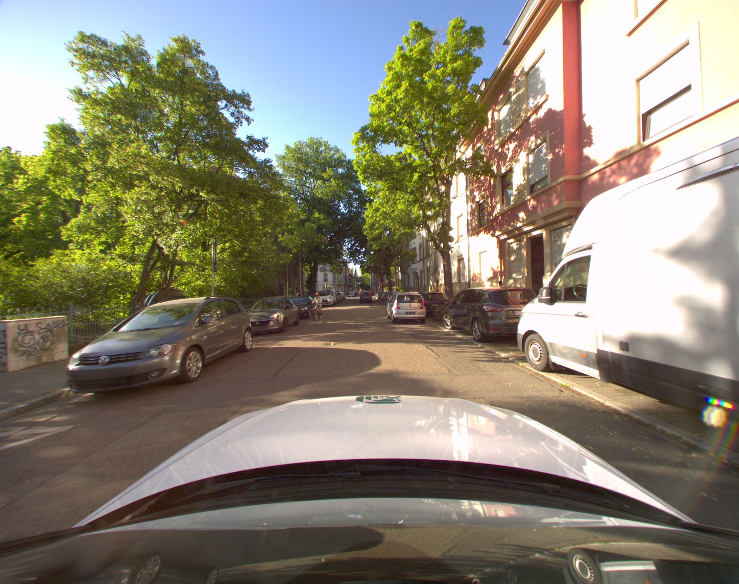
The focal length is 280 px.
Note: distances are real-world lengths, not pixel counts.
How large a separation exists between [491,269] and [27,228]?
33.5m

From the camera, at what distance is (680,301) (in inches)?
110

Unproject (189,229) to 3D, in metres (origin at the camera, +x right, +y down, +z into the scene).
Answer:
(-5.55, -1.79, 8.27)

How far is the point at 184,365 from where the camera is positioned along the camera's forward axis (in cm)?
480

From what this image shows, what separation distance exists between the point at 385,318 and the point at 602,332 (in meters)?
12.2

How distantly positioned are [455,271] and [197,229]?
17473 millimetres

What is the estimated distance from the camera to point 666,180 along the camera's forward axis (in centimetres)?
289

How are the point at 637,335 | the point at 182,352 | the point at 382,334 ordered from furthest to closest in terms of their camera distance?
the point at 382,334 → the point at 182,352 → the point at 637,335

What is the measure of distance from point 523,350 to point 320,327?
8546 mm

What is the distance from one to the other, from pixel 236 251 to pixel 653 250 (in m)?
20.9

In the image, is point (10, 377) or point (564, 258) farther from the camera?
point (10, 377)

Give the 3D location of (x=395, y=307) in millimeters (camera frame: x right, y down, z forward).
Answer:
(1014, 822, 13194)

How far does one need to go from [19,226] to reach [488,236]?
33.8 meters

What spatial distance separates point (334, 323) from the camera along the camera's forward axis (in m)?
13.6

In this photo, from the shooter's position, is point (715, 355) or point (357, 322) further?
point (357, 322)

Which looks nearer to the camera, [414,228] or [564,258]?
[564,258]

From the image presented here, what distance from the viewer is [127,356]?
4420 mm

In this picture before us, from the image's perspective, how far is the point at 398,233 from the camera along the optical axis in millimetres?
27161

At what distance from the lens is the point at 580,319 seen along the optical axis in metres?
4.16

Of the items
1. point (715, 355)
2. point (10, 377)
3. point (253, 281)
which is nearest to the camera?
point (715, 355)

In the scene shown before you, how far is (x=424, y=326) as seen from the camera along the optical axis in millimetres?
12151

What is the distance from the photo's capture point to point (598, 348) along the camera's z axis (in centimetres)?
380

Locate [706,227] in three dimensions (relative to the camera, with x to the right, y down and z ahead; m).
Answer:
(3.10, -0.58, 2.58)
